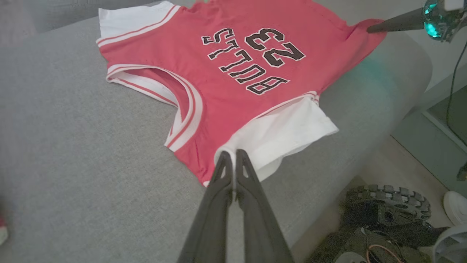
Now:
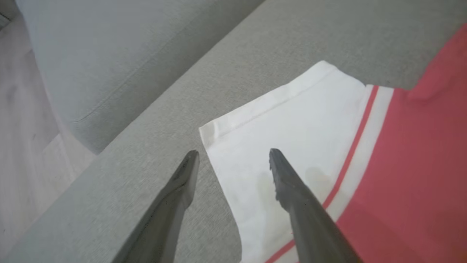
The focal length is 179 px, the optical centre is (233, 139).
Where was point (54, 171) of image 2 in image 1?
out of view
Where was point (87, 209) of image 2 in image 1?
[58, 35]
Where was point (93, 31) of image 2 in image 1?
out of view
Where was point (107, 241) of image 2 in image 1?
[72, 46]
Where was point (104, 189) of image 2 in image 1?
[75, 29]
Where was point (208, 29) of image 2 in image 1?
out of view
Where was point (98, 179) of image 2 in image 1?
[70, 27]
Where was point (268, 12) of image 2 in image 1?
out of view
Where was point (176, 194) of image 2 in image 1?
on the gripper
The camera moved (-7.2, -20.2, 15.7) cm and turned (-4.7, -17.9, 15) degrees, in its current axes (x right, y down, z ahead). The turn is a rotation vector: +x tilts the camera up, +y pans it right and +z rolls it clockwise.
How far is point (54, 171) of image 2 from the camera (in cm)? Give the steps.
Match in image 1: out of view, so can't triangulate
Depth by eye ≈ 74.7 cm
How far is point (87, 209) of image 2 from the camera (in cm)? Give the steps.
Match in image 1: (58, 35)
Lens distortion: too large to triangulate
Depth by eye ≈ 18.5 cm
